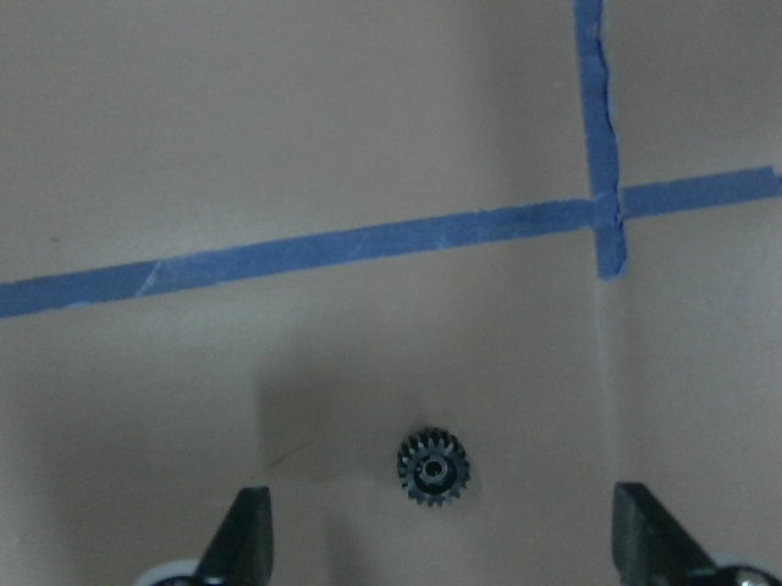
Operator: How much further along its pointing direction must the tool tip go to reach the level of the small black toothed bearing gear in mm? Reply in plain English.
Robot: 18 mm ahead.
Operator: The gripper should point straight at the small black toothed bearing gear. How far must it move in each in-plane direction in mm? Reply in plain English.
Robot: Jog 0 mm to the left and 2 mm up.
